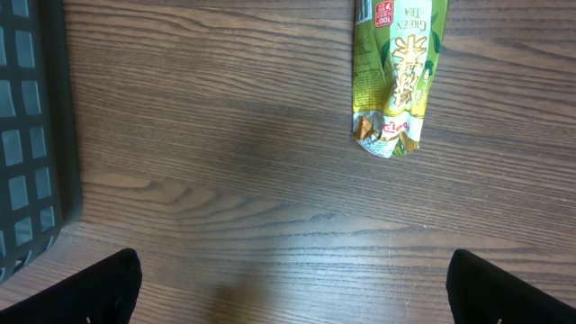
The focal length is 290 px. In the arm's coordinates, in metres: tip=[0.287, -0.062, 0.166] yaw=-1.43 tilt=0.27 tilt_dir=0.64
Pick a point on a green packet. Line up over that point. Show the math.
Green packet: at (400, 25)
Where the gripper would land: (313, 158)
Gap right in the image ~ 0.056 m
Gap up in the image ~ 0.100 m
Image right, in the arm's axes = (cos(yaw), sin(yaw)) = (cos(-1.43), sin(-1.43)) = (0.140, -0.990)
Image up, in the arm's axes = (-sin(yaw), cos(yaw)) = (0.990, 0.140)
Move = gap right * image right + gap up * image up = 0.056 * (0.140, -0.990) + 0.100 * (0.990, 0.140) = (0.107, -0.041) m
Target = tip + move = (0.287, -0.062) + (0.107, -0.041) = (0.394, -0.103) m
Distance to move = sqrt(0.107**2 + (-0.041)**2) = 0.115 m
Lined up before moving (within 0.02 m)? 0.115 >= 0.02, so no
